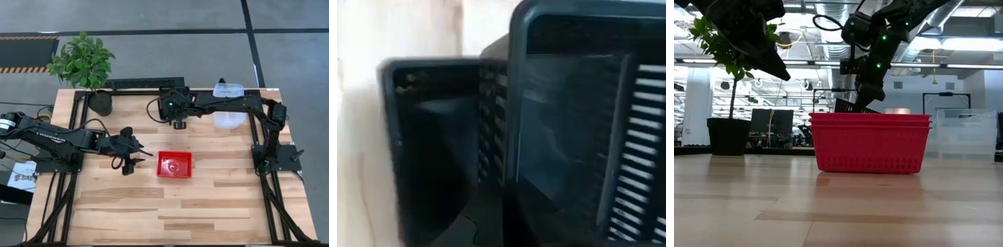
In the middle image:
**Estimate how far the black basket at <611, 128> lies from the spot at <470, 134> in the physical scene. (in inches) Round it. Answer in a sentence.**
A string stretched from the spot at <470, 134> to the black basket at <611, 128> would measure 4 in.

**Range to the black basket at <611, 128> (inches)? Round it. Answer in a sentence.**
The depth at the black basket at <611, 128> is 7 in.

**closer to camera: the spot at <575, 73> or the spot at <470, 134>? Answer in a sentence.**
Between the spot at <575, 73> and the spot at <470, 134>, the lens is nearest to the spot at <575, 73>.

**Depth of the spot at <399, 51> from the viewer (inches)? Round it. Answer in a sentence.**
The spot at <399, 51> has a depth from the camera of 8 in.

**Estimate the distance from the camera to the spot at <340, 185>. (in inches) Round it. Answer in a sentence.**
The spot at <340, 185> appears at a camera distance of 7 in.

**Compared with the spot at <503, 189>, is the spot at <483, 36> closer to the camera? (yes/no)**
no

